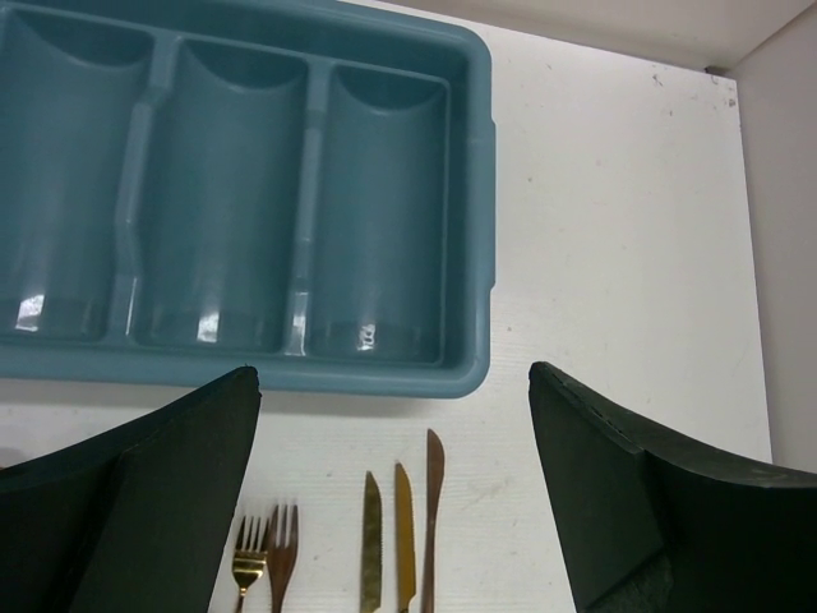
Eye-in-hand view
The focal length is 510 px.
the gold fork at (250,545) lateral displacement from the fingertips:
Left by 4.6 inches
L/R of the tray at (243,181) w.r.t. gripper:
Left
forward reach from the gripper tips to the gold fork at (250,545):
1.1 inches
the tray at (243,181) depth estimate:
16.5 inches
